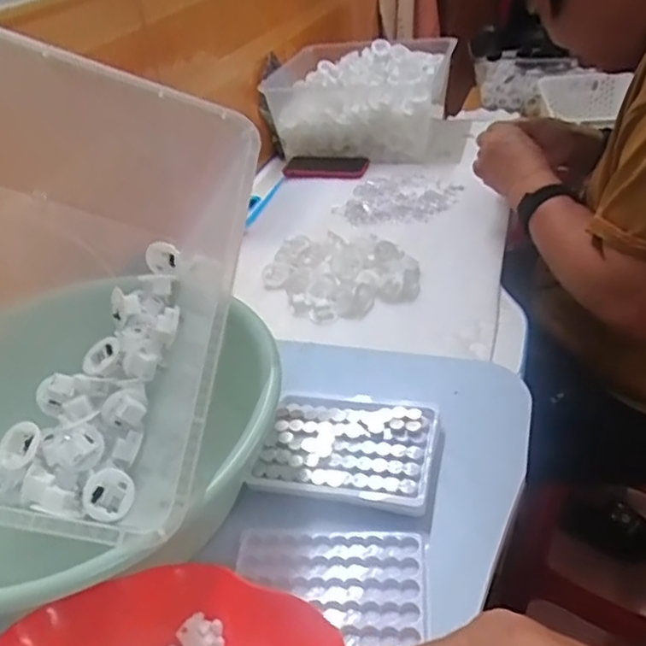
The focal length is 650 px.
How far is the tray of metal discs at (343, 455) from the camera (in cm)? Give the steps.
Endpoints: (268, 437), (431, 464)
Actual size ≈ 12.5 cm
Apparent size = √((431 − 268)² + (464 − 437)²) = 165 px
Depth = focal length × actual size / apparent size = 650 × 12.5 / 165 = 49.2 cm
